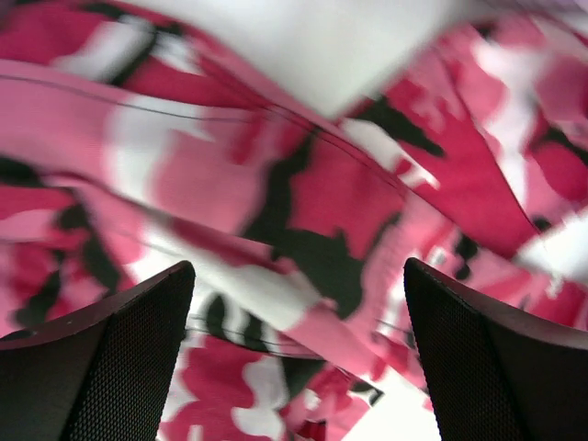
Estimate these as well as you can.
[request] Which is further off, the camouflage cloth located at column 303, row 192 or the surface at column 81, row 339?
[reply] camouflage cloth located at column 303, row 192
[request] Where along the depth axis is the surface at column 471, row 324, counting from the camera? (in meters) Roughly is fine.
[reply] 0.09
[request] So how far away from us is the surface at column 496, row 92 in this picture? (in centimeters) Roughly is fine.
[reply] 28
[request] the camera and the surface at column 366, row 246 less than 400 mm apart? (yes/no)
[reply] Yes
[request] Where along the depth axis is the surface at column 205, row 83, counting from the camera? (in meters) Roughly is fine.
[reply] 0.20
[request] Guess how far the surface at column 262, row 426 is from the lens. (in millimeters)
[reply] 211
